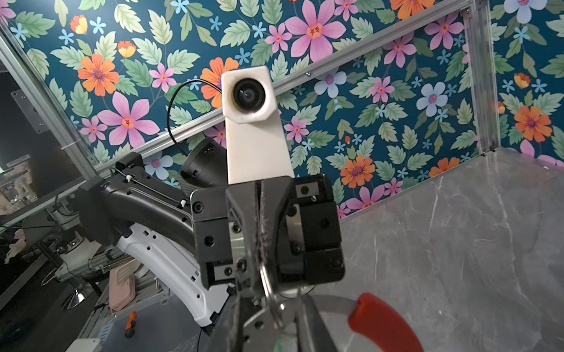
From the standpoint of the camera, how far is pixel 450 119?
2.505 feet

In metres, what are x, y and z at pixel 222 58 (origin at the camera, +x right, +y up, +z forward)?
(-0.144, 0.269, 0.610)

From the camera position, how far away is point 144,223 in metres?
0.35

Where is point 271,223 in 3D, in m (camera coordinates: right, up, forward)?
(-0.005, -0.023, 0.142)

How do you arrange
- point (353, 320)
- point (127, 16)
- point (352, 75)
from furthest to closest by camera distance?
point (352, 75) > point (127, 16) > point (353, 320)

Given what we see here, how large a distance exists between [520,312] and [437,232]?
0.627 ft

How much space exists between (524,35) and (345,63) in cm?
37.4

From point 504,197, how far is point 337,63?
46.2 cm

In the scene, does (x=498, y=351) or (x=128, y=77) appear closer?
(x=498, y=351)

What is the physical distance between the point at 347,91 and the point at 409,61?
174 millimetres

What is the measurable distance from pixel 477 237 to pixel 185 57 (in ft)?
2.38

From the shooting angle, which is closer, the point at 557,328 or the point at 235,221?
the point at 235,221

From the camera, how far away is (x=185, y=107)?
637mm

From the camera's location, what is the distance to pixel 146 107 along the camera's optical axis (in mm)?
622

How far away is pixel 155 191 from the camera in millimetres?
349

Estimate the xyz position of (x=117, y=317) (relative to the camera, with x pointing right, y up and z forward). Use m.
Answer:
(-0.477, -0.383, 0.764)

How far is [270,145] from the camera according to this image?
0.611 feet

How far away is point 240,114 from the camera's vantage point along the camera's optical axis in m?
0.17

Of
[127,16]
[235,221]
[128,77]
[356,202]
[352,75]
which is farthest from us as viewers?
[356,202]

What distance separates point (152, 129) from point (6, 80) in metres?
0.40

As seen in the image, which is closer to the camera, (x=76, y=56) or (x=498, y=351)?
(x=498, y=351)

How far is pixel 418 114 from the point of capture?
74.5cm

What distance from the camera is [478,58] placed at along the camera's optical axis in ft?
2.25
